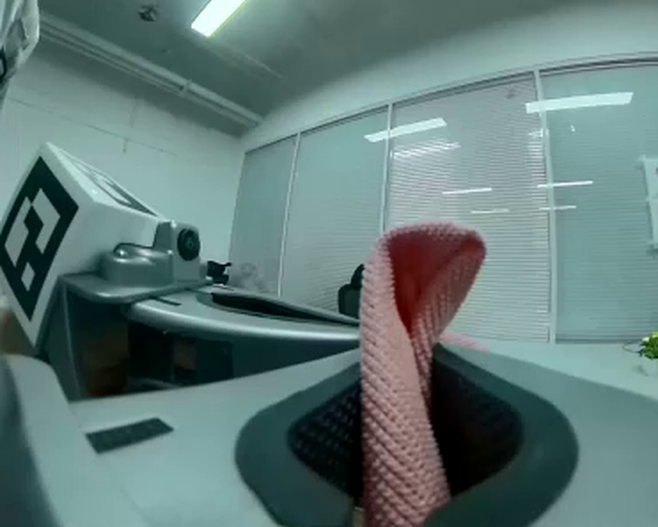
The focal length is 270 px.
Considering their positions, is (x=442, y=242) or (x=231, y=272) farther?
(x=231, y=272)

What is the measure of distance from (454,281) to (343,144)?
6.841 ft

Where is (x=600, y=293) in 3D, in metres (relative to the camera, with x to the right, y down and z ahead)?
(1.217, 0.218, 0.843)

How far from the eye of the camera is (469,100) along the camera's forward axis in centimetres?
126.2

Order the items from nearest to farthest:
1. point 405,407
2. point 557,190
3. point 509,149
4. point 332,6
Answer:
point 405,407 < point 557,190 < point 509,149 < point 332,6

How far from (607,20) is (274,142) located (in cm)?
297.5

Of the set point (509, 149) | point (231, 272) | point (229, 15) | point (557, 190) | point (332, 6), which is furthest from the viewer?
point (231, 272)

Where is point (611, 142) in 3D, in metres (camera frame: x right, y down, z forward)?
(1.349, -0.545, 0.730)

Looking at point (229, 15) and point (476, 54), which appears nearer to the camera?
point (476, 54)

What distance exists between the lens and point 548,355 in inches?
33.91

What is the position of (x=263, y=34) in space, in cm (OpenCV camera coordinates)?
(-81.6, -215.7, 213.8)

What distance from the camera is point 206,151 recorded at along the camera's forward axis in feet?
9.316

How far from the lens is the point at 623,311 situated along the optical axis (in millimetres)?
764

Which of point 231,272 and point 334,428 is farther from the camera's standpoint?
point 231,272

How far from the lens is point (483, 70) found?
117.1 centimetres

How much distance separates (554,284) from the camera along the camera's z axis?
0.998 m

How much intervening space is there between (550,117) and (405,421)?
1623mm

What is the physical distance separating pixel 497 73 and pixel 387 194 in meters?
1.059

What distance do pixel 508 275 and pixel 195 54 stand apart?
11.548ft

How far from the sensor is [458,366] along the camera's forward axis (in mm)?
81

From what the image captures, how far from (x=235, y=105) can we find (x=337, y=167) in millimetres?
1492

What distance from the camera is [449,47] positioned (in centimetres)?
131.7

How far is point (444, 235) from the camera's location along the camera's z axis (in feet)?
0.307
